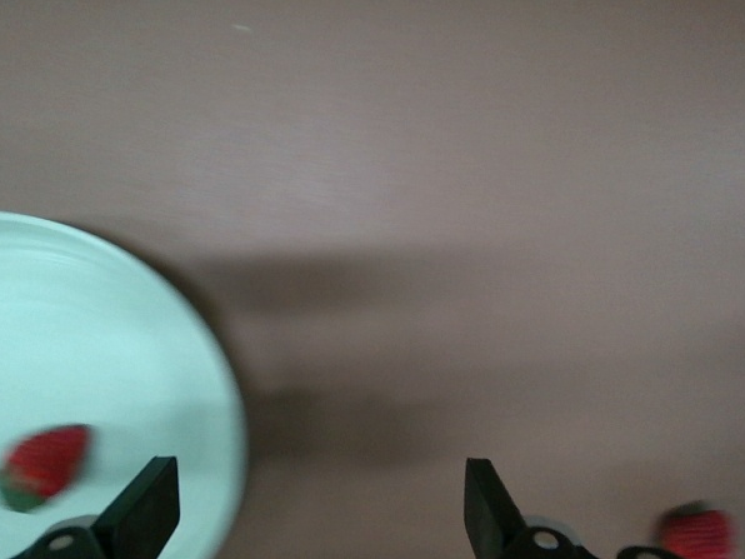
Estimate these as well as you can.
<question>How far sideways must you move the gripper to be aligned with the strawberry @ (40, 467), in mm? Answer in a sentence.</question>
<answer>It's 123 millimeters left.</answer>
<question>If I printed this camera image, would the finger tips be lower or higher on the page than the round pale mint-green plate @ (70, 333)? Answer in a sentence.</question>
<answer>The finger tips are lower in the camera image.</answer>
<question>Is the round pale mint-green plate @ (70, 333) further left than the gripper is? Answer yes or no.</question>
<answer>Yes</answer>
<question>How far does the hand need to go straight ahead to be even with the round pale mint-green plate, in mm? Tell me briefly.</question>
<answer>60 millimeters in the pointing direction.</answer>
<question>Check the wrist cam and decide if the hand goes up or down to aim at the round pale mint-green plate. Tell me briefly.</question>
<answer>Up, in the image.</answer>
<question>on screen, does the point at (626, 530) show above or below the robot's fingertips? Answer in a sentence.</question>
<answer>The point at (626, 530) appears below the robot's fingertips in the image.</answer>
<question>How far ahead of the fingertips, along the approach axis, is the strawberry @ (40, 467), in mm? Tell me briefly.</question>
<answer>Still 38 millimeters.</answer>
